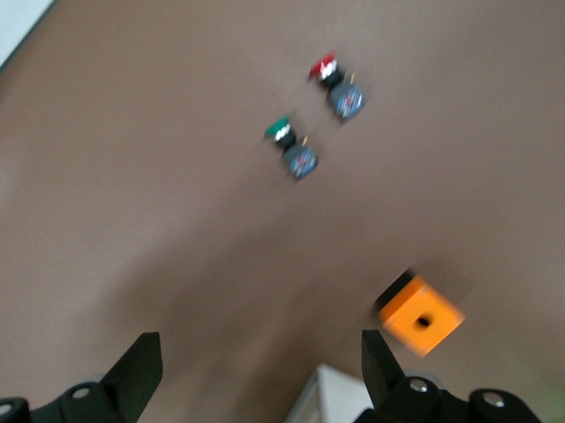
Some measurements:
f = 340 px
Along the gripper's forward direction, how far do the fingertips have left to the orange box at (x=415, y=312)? 28.6 cm.
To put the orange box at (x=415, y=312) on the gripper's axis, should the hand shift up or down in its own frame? Down.
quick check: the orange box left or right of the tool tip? Right.
